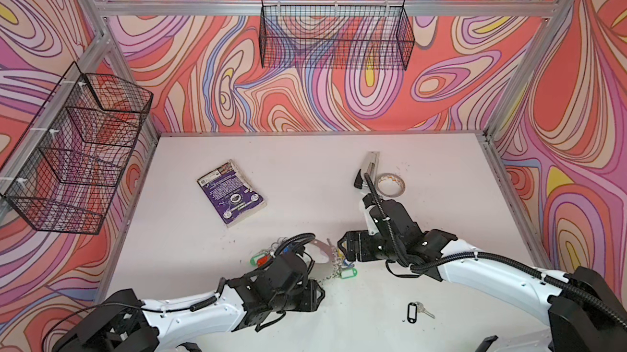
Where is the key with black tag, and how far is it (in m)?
(413, 308), 0.856 m
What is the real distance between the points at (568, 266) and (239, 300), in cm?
85.9
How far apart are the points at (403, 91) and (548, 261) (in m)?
0.655
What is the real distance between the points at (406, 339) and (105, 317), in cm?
65.8
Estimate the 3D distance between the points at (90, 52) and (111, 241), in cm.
51.5
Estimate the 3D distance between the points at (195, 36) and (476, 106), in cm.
94.1
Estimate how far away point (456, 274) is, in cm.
57.6
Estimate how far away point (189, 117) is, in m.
1.222
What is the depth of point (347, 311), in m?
0.855
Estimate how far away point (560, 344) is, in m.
0.449
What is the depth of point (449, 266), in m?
0.577
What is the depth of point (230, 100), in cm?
117.8
